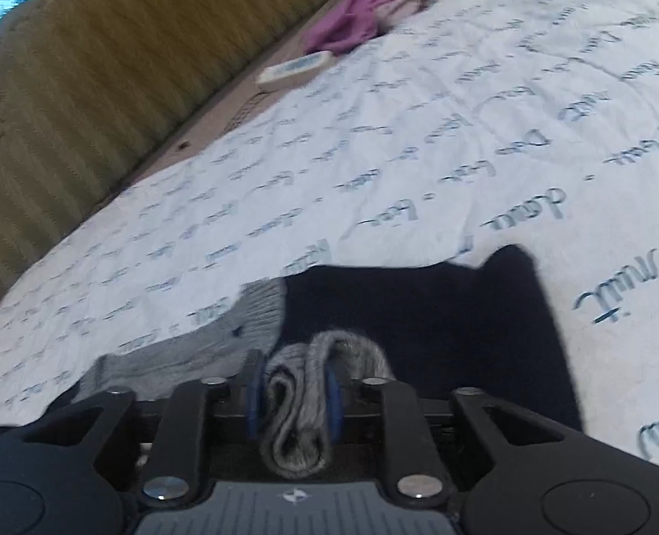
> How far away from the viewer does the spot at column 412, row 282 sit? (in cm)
about 21.6 cm
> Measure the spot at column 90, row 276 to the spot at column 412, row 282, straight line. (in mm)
about 435 mm
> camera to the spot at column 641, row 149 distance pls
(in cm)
about 18.9 cm
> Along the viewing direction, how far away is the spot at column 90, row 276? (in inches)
about 19.1 in
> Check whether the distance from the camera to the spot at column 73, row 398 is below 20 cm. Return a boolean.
false
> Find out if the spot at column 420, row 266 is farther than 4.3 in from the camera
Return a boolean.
true
